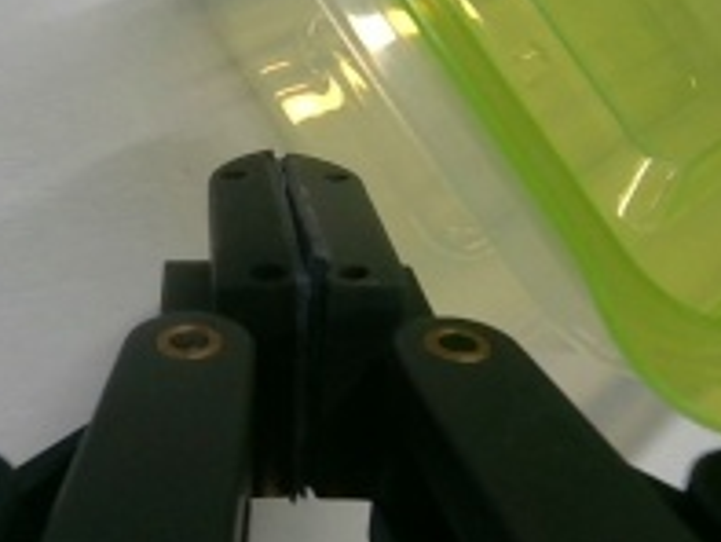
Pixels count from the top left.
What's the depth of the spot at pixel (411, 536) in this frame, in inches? 3.0 inches
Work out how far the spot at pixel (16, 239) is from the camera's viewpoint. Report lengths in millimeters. 108 millimeters
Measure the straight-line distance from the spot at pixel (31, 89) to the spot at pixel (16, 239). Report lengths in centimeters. 2.6 centimeters
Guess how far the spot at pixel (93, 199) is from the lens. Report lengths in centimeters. 11.7 centimeters
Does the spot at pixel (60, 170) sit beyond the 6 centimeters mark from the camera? yes
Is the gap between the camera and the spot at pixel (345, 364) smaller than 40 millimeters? no
